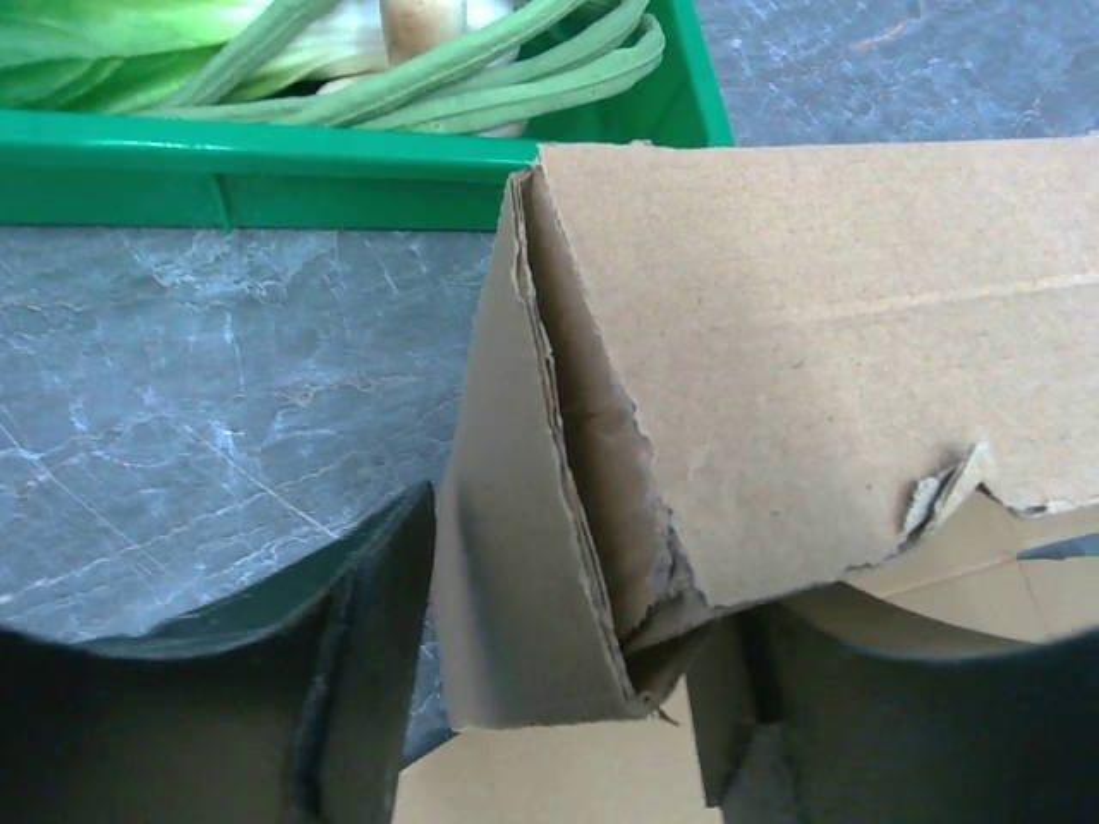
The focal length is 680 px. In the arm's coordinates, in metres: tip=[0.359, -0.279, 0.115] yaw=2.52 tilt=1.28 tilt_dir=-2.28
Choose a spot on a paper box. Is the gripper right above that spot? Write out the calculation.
Paper box: pixel (768, 369)
Spot straight below the gripper: (549, 501)
Gap right in the picture: about 0.008 m
Gap up in the picture: about -0.004 m
Picture right, in the arm's axes = (cos(yaw), sin(yaw)) = (cos(2.52), sin(2.52)) = (-0.813, 0.582)
Picture up, in the arm's axes = (-sin(yaw), cos(yaw)) = (-0.582, -0.813)
Move = gap right * picture right + gap up * picture up = 0.008 * (-0.813, 0.582) + (-0.004) * (-0.582, -0.813) = (-0.004, 0.008) m
New position = tip + move = (0.359, -0.279) + (-0.004, 0.008) = (0.355, -0.271) m
Length of the move = sqrt((-0.004)^2 + 0.008^2) = 0.009 m
Lined up (within 0.02 m)? 0.009 < 0.02, so yes
